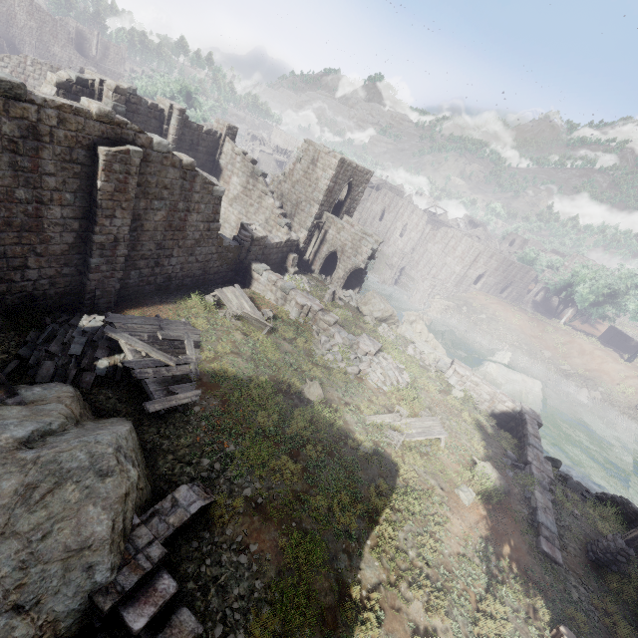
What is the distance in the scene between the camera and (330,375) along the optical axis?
15.8 meters

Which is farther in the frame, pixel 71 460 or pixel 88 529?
pixel 71 460

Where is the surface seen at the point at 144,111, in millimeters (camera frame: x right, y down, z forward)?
(-10832, -12868, 19750)

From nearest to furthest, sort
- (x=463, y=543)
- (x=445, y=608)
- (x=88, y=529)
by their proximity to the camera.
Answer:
(x=88, y=529), (x=445, y=608), (x=463, y=543)

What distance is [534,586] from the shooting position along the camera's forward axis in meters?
9.95

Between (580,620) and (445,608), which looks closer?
(445,608)

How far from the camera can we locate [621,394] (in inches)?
1417

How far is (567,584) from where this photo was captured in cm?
1052

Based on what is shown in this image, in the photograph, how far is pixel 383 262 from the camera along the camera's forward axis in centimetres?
5778

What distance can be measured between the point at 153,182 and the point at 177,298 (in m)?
5.84

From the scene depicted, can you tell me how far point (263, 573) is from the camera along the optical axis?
7641mm

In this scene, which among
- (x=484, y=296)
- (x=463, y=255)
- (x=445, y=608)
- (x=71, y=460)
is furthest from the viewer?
(x=484, y=296)

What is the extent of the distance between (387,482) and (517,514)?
5681 mm

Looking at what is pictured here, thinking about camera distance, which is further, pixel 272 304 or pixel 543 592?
pixel 272 304

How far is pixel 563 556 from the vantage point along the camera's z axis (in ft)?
37.6

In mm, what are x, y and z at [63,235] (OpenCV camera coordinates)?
(-8974, -2921, 11195)

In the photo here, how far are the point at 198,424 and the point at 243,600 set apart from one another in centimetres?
503

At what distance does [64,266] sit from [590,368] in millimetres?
51282

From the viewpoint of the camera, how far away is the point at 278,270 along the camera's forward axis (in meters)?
25.3

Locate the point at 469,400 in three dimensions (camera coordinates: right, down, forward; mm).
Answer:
(9200, 4982, 19562)

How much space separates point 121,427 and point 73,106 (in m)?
9.34

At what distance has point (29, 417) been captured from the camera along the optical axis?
24.1 ft

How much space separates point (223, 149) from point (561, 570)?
30980 mm
